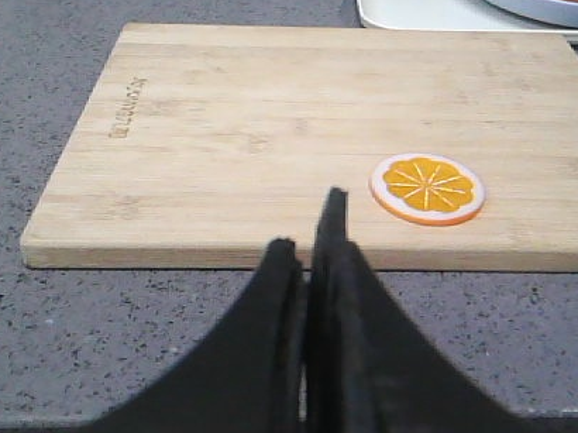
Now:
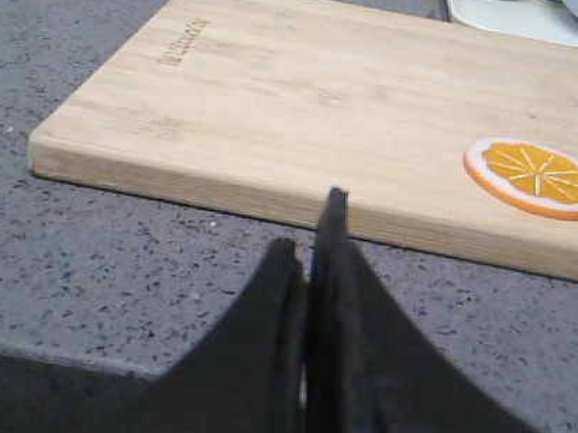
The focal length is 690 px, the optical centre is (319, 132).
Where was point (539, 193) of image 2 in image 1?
[427, 207]
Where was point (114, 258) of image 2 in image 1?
[108, 330]
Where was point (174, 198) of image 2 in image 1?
[144, 265]
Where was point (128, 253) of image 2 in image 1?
[117, 323]
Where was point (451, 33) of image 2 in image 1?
[359, 41]
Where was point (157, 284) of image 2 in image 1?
[144, 345]
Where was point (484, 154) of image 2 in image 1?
[385, 176]
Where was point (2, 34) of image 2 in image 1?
out of view
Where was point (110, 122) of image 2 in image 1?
[81, 211]
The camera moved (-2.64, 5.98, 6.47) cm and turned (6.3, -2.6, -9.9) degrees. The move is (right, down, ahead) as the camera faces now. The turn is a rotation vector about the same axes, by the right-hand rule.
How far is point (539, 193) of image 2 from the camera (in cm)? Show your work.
In image 1: (427, 207)
Lens distortion: small
With the camera's turn undone = (427, 207) rotated by (-6.3, 2.6, 9.9) degrees = (440, 306)
Parallax in y = 306 - 193 = 113 px
Pixels from centre = 306 - 132 = 174 px
Depth = (focal length * move down - pixels from centre * move ahead) / parallax = (690 * 5.98 - 174 * 6.47) / 113 = (4126.2 - 1125.78) / 113 = 3000.42 / 113 = 26.6 cm
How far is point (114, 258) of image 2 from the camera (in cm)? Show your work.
In image 1: (108, 330)
Lens distortion: small
With the camera's turn undone = (108, 330) rotated by (-6.3, 2.6, 9.9) degrees = (97, 373)
Parallax in y = 373 - 258 = 115 px
Pixels from centre = 373 - 132 = 241 px
Depth = (focal length * move down - pixels from centre * move ahead) / parallax = (690 * 5.98 - 241 * 6.47) / 115 = (4126.2 - 1559.27) / 115 = 2566.93 / 115 = 22.3 cm
